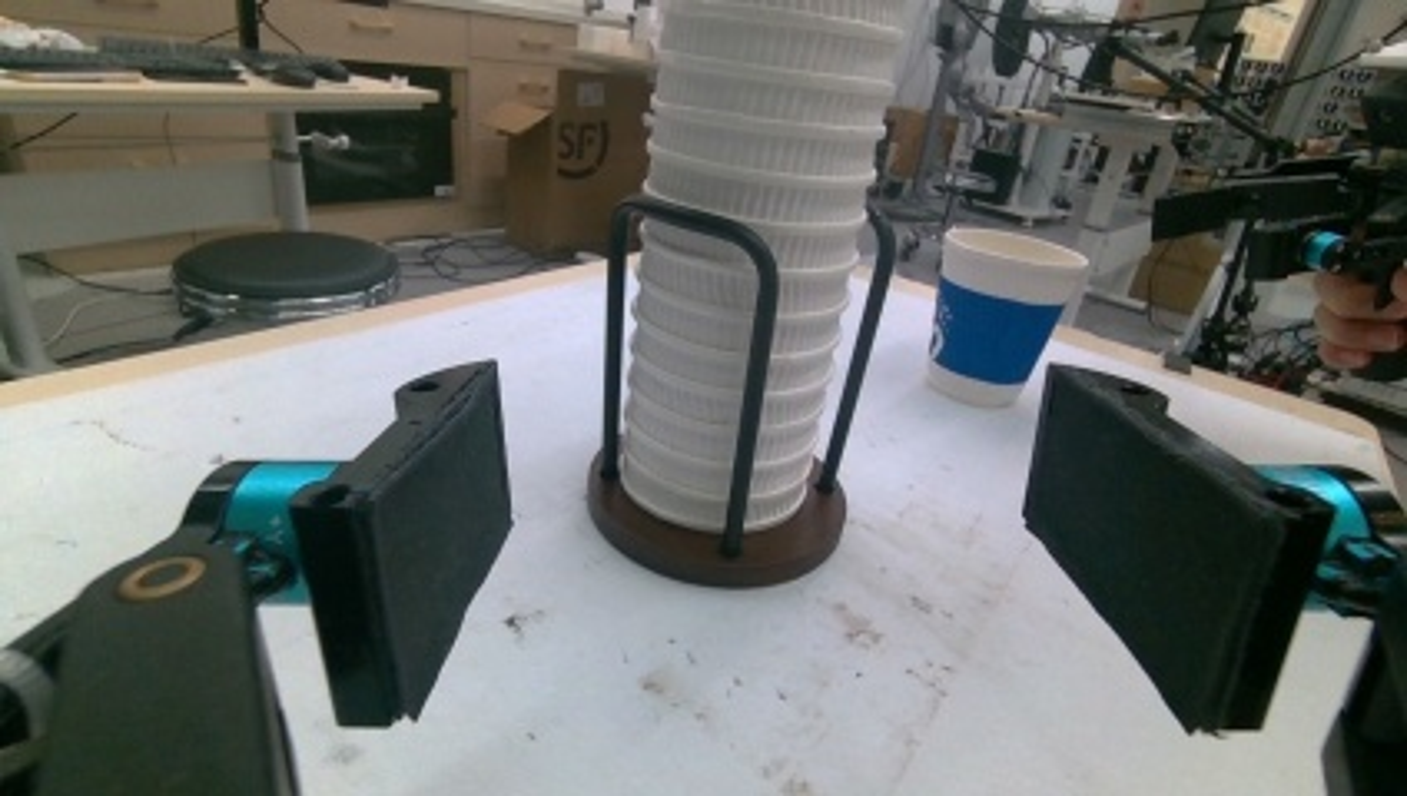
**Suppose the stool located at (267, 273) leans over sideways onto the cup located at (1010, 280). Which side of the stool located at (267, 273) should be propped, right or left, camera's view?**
right

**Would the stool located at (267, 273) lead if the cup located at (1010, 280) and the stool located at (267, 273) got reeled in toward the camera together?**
no

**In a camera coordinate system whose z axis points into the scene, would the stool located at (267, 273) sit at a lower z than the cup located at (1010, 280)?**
no

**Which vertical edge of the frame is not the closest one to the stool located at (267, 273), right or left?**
right

